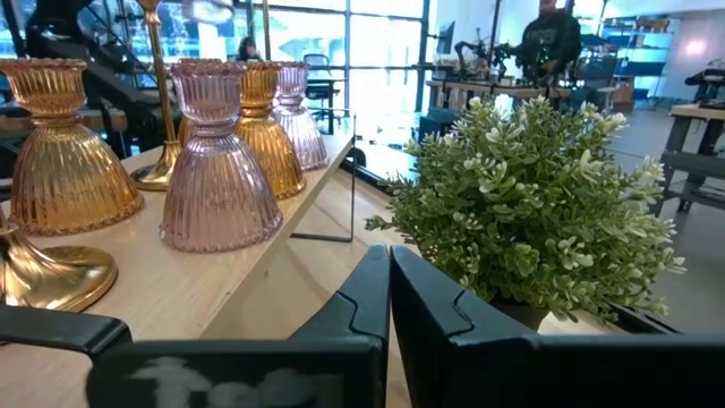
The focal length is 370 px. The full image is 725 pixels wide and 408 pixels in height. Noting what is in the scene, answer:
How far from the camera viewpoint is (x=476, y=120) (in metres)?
0.234

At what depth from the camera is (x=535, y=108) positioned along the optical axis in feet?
0.848

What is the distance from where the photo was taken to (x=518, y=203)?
220 mm

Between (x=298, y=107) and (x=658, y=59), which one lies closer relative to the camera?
(x=298, y=107)

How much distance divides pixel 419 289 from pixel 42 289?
145 mm

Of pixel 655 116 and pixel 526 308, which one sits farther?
pixel 655 116

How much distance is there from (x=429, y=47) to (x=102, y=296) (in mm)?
4040

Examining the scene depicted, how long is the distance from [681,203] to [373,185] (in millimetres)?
2916

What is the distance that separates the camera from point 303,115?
1.089 ft

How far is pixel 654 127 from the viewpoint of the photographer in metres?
3.974

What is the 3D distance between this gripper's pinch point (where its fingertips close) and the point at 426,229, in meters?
0.157

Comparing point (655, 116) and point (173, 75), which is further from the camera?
point (655, 116)

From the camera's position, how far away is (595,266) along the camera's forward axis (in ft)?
0.706

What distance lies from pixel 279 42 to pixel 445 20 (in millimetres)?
1932

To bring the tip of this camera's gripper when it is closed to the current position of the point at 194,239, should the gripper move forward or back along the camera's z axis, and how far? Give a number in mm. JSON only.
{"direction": "forward", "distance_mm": 78}

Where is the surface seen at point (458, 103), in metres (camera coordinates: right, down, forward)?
(0.897, -0.946, 3.435)

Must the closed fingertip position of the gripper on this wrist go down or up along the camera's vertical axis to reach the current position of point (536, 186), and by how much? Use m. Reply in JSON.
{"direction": "up", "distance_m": 0.030}

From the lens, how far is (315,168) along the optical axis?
328mm

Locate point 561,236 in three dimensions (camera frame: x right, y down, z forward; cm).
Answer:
(11.7, 1.8, 21.6)

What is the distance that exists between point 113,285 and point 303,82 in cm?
22.7

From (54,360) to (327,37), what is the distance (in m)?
4.567

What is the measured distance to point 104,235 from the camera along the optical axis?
20.7 cm

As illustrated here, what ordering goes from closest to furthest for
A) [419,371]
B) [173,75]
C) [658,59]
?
1. [419,371]
2. [173,75]
3. [658,59]

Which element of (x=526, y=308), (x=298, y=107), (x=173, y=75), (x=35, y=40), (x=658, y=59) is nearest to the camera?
(x=173, y=75)

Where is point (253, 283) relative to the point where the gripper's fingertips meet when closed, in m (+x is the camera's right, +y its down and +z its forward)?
(-0.063, 0.019, 0.068)

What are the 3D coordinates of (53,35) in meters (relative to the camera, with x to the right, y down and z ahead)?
(-0.567, -0.312, 0.673)

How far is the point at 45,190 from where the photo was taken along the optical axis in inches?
7.97
